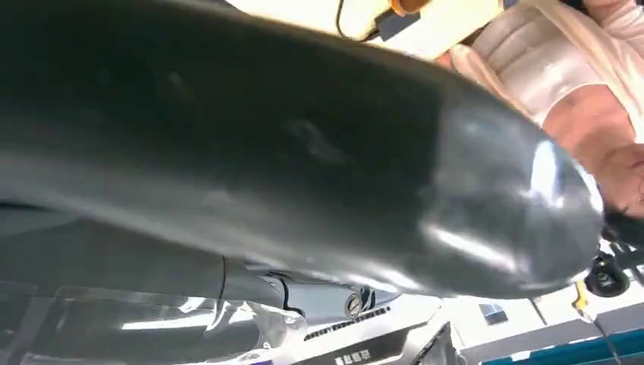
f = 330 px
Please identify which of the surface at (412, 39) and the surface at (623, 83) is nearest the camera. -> The surface at (412, 39)
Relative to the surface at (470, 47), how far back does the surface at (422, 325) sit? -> 3663 millimeters
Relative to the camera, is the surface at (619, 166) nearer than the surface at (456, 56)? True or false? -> True
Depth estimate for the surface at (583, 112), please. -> 787 millimeters
